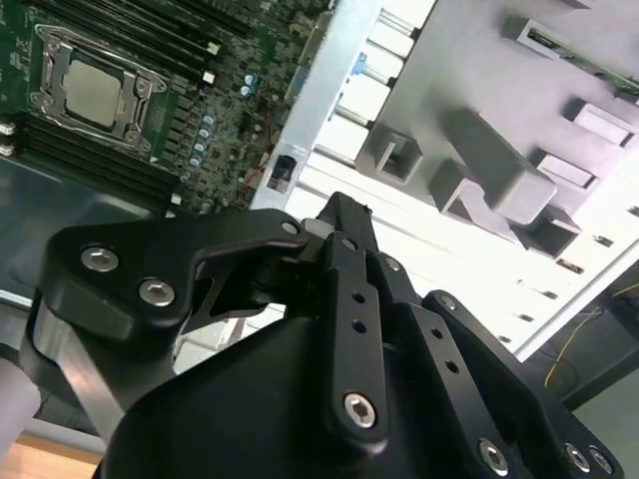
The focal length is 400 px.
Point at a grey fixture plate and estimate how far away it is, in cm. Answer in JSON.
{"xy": [464, 62], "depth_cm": 31.2}
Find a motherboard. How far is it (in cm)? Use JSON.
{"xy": [154, 102], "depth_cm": 32.6}
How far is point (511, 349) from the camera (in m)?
0.49
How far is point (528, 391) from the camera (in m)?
0.09
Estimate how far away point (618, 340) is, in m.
1.55
